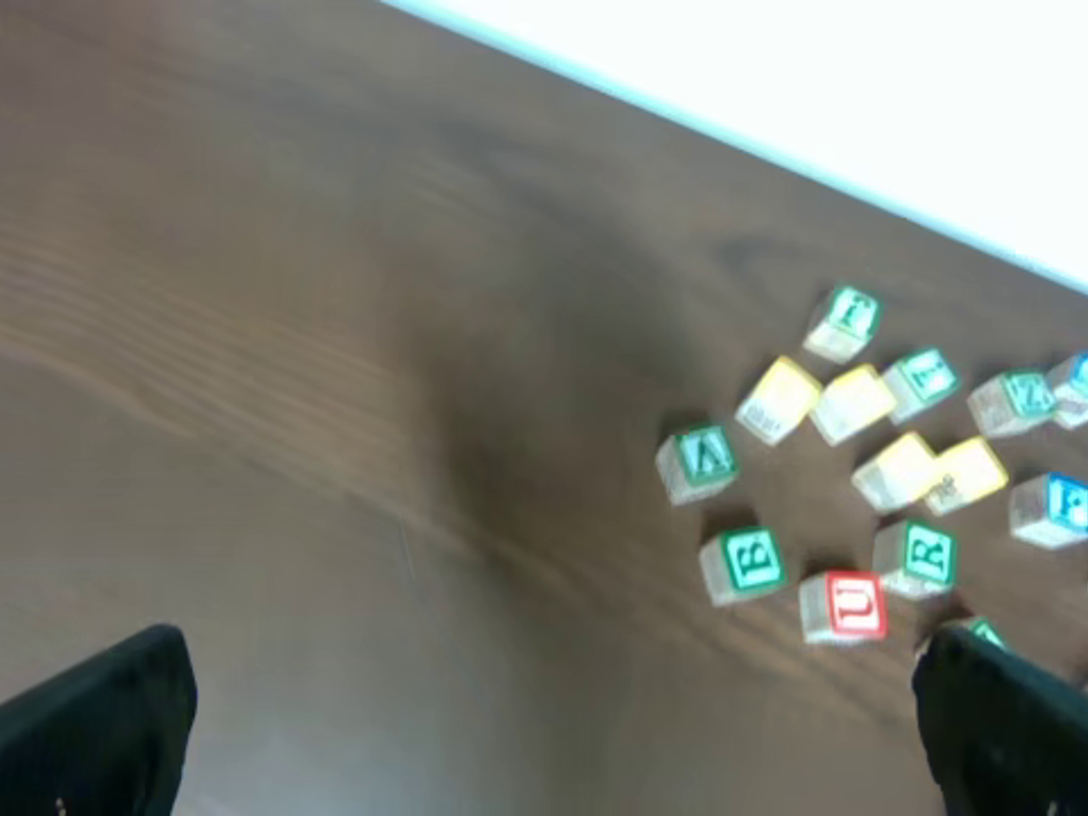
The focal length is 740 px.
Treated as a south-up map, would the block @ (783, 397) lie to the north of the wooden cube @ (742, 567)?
no

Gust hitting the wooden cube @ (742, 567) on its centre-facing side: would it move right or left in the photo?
right

